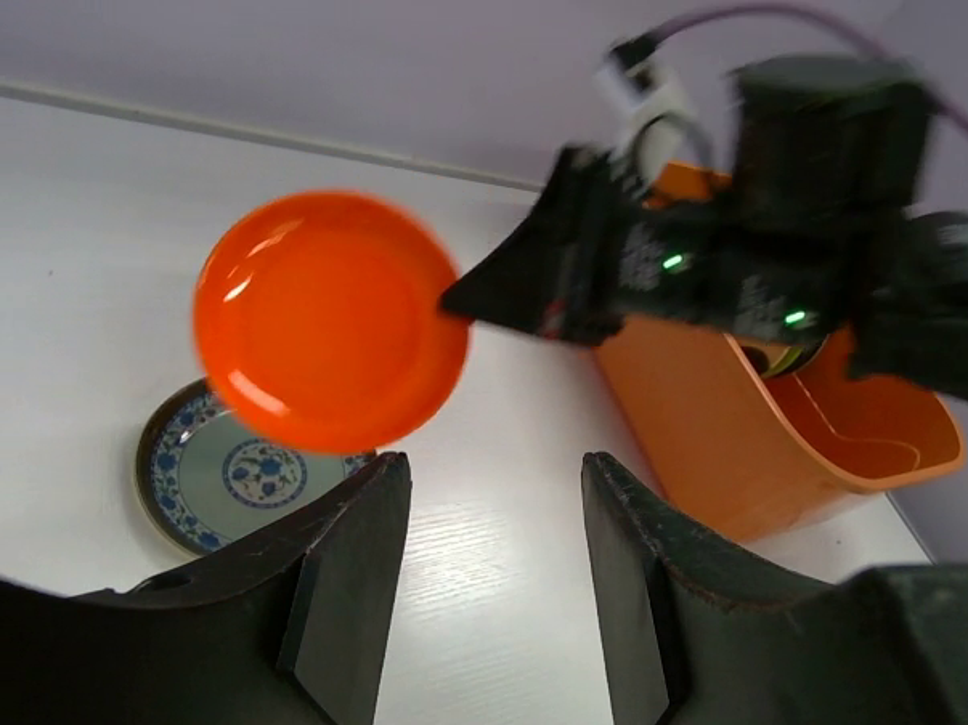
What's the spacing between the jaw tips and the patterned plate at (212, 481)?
31.3 cm
